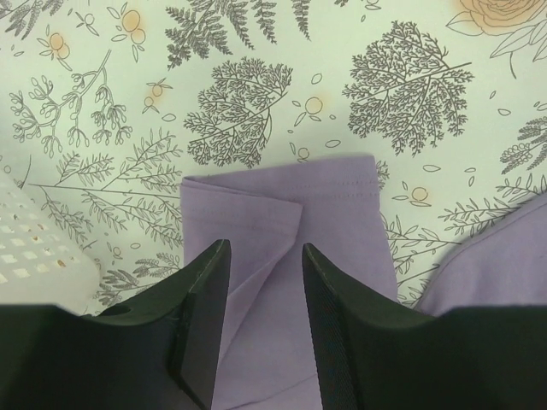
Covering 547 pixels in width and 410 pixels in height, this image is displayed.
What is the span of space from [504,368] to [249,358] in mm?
209

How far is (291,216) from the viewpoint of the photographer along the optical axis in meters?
0.191

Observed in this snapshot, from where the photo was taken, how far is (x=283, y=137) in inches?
7.34

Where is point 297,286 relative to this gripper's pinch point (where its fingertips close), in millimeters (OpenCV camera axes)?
(20, 29, 51)

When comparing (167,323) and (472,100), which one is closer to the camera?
(167,323)

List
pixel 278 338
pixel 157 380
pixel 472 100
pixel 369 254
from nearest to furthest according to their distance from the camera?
pixel 157 380 < pixel 472 100 < pixel 369 254 < pixel 278 338

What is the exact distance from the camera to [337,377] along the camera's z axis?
0.071 meters

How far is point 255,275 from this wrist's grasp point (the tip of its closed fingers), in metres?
0.055

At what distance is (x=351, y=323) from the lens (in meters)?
0.063

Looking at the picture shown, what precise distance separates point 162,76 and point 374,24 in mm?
121

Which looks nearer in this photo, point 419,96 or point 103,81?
point 419,96

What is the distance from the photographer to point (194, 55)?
192mm

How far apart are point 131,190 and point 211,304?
0.472 ft

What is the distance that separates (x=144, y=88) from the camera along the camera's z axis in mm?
204

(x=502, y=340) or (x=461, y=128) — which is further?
(x=461, y=128)

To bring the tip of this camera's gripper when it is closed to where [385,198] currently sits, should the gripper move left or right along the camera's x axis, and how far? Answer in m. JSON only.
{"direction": "right", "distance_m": 0.065}

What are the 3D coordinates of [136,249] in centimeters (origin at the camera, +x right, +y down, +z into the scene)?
(-8.9, 2.9, 22.9)

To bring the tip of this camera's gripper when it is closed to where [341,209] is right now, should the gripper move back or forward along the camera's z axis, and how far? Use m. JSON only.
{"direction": "forward", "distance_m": 0.033}

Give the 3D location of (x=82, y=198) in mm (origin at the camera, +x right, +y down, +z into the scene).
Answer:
(-129, -7, 233)

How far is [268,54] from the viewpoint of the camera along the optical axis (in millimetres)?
180

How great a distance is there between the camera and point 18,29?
0.221m

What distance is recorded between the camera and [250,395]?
22.6 cm

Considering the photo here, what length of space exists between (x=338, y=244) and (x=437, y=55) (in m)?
0.107

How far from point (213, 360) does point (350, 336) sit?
6.3 cm

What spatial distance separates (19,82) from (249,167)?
6.94 inches

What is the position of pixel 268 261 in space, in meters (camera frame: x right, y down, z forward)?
(0.001, 0.032, 0.199)

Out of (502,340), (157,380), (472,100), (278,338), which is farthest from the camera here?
(278,338)
